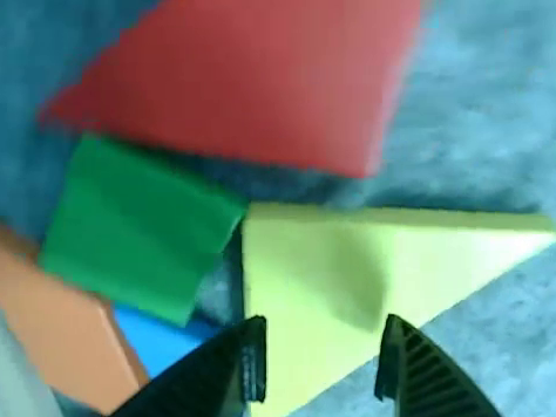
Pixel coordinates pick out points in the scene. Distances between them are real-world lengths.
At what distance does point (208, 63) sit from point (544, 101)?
6.8cm

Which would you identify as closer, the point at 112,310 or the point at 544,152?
the point at 544,152

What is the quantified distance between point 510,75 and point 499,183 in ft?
0.077

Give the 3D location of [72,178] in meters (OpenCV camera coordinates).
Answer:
(-0.043, -0.006, 0.113)

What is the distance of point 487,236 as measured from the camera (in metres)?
0.112

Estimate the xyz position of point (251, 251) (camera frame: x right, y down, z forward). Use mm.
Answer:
(-6, 10, 118)

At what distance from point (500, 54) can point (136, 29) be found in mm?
69

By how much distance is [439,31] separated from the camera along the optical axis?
0.102 m

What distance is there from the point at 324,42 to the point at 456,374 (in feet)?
0.218

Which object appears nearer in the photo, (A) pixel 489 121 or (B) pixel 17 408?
(A) pixel 489 121

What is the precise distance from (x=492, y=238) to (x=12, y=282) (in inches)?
4.36

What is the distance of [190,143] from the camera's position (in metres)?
0.108

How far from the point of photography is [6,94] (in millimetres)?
114

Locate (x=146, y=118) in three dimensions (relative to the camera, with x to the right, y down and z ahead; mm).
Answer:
(-26, -18, 107)

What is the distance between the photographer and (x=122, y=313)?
133mm

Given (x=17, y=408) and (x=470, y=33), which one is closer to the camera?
(x=470, y=33)

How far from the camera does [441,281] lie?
0.389ft

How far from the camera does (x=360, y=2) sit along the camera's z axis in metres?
0.095

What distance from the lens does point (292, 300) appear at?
12.4 centimetres

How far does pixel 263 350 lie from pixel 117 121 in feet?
0.185

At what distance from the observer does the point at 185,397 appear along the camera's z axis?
9.3cm
